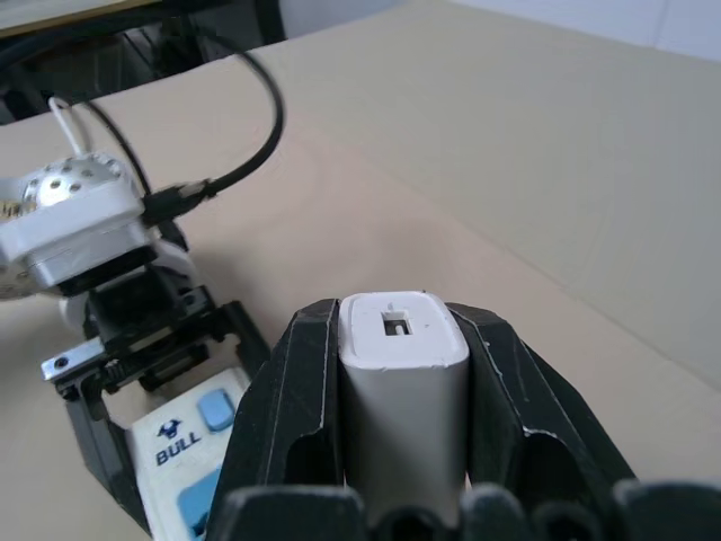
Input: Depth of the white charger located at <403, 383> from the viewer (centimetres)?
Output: 7.0 cm.
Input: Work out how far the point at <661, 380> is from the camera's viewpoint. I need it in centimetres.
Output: Maybe 23.5 cm.
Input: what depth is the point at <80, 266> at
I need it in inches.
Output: I'd estimate 6.4 in.
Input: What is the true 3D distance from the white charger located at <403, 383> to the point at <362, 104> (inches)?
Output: ~18.7 in
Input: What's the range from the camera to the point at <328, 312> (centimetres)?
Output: That's 8.4 cm.
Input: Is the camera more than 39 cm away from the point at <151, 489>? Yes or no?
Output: No.
